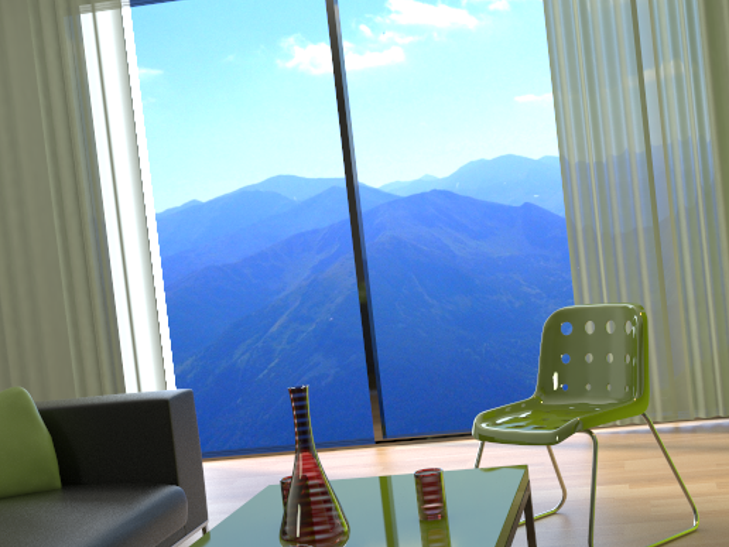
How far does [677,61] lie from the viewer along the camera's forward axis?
5911 mm

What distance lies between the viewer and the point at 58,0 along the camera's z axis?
21.4ft

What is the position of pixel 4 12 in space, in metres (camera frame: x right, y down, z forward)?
(-1.84, -1.34, 6.57)

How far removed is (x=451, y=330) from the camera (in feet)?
41.2

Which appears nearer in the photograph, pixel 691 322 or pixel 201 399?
pixel 691 322

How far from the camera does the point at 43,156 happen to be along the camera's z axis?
21.6ft

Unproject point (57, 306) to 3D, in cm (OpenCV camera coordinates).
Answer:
(-159, 17, 662)

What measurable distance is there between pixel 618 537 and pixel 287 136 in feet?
29.3

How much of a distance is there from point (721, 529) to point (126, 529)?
6.19 feet

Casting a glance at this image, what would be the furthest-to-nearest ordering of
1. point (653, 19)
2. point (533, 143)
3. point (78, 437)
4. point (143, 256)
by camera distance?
point (533, 143)
point (143, 256)
point (653, 19)
point (78, 437)

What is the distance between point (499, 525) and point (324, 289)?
9646 mm

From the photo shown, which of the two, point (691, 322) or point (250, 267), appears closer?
point (691, 322)

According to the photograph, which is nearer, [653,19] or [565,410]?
[565,410]

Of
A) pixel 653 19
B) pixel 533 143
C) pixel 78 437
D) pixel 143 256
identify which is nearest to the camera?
pixel 78 437

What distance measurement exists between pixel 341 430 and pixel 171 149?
3.25 m

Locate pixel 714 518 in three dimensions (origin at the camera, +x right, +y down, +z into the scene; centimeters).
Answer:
(119, 83, 417)

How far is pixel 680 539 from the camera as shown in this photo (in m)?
3.96

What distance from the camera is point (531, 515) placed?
370cm

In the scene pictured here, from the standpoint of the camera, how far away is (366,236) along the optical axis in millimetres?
12604

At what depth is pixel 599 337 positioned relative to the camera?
14.0ft

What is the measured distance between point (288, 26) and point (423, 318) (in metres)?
3.20

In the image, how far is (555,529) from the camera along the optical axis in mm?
4290

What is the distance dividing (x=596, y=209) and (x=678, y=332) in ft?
2.34
